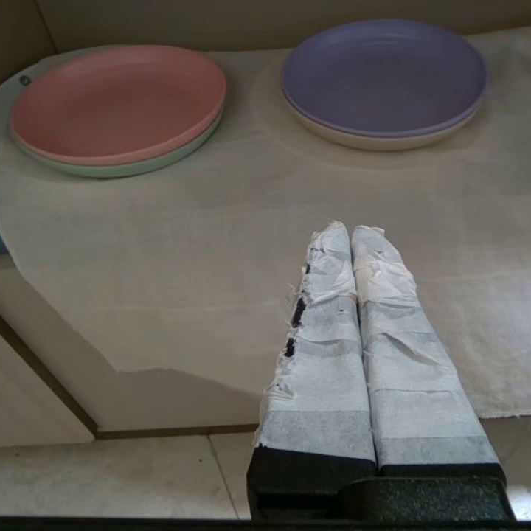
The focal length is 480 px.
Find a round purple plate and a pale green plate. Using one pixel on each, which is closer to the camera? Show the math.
Round purple plate: at (383, 80), depth ≈ 49.2 cm
Pale green plate: at (104, 172), depth ≈ 39.9 cm
Depths: 39.9 < 49.2
Closer: pale green plate
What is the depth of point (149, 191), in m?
0.41
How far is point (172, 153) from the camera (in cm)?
41.6
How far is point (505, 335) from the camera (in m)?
0.42
